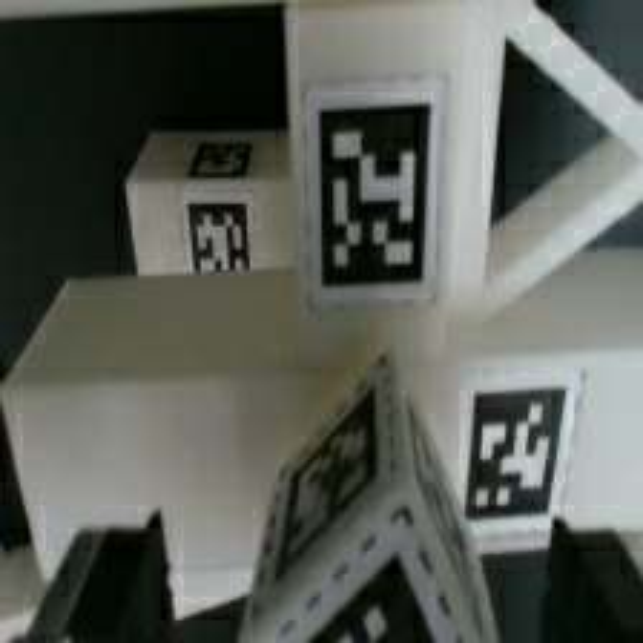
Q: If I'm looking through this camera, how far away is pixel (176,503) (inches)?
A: 4 in
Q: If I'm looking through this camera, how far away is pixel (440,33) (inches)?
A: 3 in
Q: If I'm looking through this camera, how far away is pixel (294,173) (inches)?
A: 4 in
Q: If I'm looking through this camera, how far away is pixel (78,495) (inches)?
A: 4 in
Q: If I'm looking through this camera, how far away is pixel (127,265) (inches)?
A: 8 in
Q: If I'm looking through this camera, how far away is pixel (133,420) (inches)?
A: 4 in
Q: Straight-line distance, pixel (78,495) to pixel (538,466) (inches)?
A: 4 in
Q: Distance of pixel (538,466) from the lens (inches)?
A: 4 in
